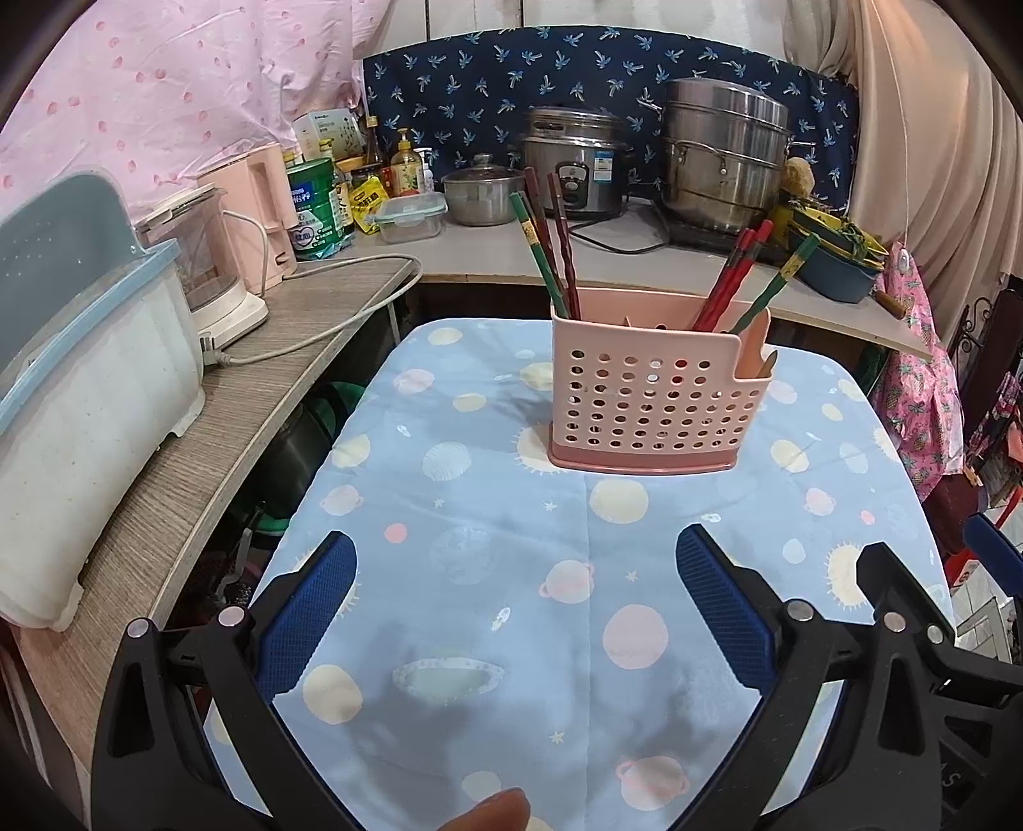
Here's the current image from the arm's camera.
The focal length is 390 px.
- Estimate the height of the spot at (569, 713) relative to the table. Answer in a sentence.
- It's 0.0 cm up.
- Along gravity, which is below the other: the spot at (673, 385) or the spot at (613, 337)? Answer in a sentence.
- The spot at (673, 385) is lower.
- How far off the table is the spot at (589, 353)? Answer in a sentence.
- It's 12.1 cm up.
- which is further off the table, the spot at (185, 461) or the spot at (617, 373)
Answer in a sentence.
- It's the spot at (617, 373).
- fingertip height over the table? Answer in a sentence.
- The drop is 16.4 cm.
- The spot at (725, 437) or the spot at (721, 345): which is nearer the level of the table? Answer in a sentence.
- It's the spot at (725, 437).
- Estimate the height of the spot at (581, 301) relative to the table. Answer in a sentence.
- Its height is 13.3 cm.
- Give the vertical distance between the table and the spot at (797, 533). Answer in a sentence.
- Its height is 0.0 cm.
